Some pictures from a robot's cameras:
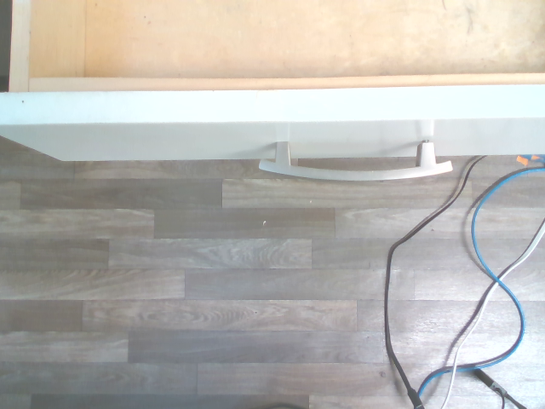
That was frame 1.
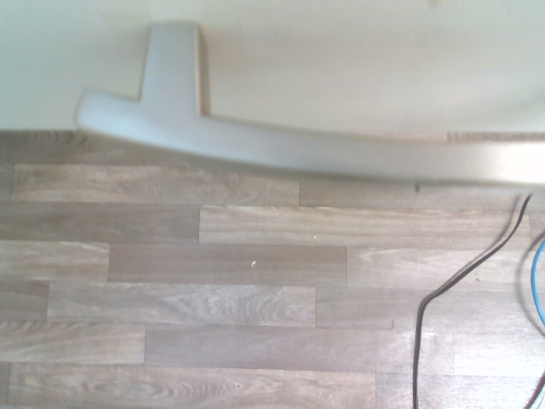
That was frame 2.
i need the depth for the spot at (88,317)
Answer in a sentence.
I'd estimate 34.0 inches.

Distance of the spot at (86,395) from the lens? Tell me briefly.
Estimated at 33.4 inches.

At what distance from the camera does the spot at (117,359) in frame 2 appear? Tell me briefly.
Roughly 33.6 inches from the viewpoint.

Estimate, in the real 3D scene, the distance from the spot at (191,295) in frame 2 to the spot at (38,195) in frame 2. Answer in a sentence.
That's roughly 12.4 inches.

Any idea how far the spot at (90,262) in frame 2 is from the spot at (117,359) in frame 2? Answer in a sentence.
The distance is about 6.5 inches.

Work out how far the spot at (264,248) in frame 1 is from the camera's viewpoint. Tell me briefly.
Close to 44.6 inches.

